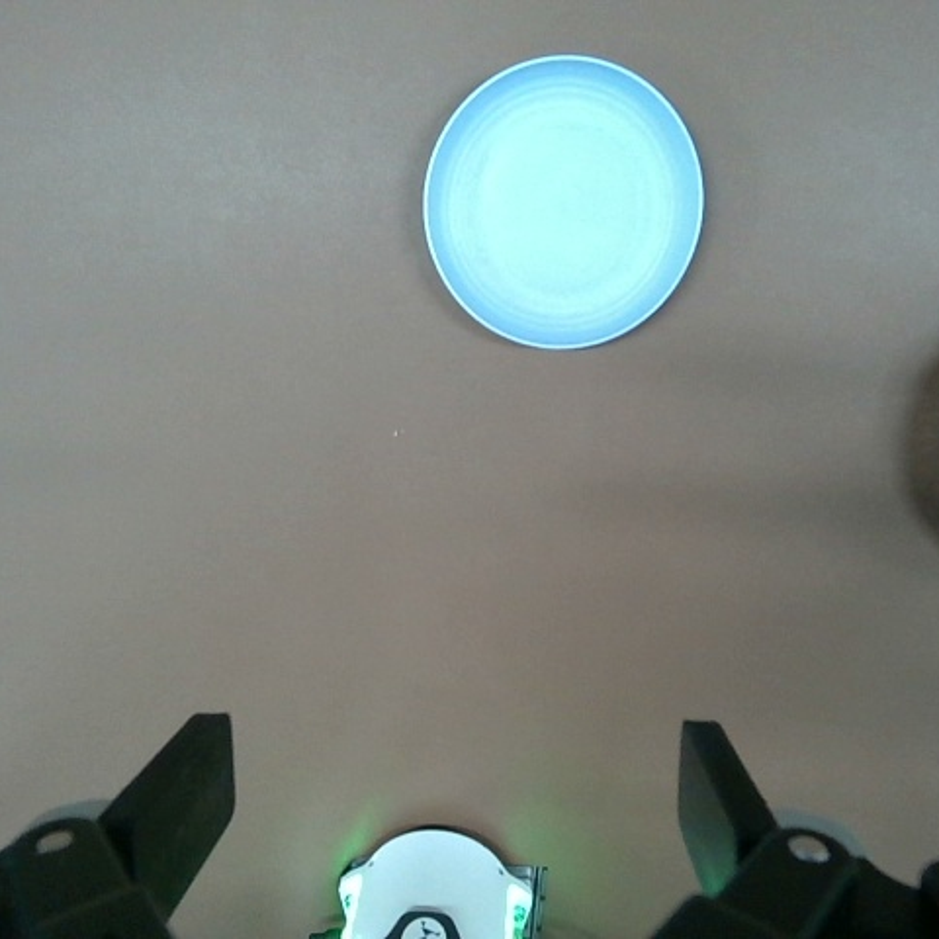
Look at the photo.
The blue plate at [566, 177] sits 0.548 m from the camera.
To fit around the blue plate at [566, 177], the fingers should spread 0.197 m.
